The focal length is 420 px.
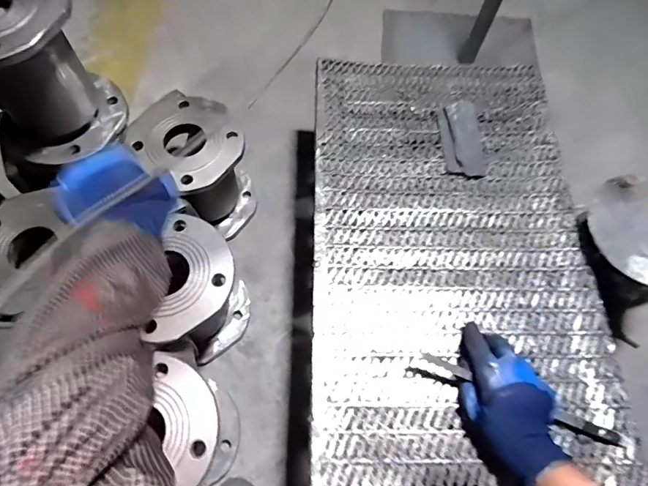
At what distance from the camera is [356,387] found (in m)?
0.521

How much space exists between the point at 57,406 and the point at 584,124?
1679mm

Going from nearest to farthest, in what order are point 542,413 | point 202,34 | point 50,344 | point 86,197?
point 50,344, point 86,197, point 542,413, point 202,34

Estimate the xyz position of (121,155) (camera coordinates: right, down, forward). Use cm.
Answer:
(-20.3, -8.8, 42.3)

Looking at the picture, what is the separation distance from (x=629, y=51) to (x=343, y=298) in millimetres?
1017

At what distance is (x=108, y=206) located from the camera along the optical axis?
35.3 cm

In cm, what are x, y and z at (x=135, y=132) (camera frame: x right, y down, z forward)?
(-29.7, -17.5, 66.8)

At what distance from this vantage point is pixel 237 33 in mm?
1044

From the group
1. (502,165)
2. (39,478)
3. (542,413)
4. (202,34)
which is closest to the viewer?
(39,478)

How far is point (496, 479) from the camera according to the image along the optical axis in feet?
1.569

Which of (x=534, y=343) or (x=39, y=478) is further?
(x=534, y=343)

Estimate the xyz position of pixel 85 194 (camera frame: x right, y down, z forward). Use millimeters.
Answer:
(-224, -46, 396)

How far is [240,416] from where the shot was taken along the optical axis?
0.679 m

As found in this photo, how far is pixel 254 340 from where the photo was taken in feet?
2.403

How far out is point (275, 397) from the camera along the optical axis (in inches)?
27.53

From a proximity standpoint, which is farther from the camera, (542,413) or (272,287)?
(272,287)

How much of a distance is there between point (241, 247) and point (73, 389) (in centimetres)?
57.7

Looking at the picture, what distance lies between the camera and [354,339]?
547mm

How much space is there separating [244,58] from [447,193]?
25.57 inches

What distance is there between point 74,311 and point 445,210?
0.509m

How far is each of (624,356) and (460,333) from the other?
1.329 ft

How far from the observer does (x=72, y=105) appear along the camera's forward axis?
22.85 inches

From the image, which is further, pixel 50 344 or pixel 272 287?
pixel 272 287
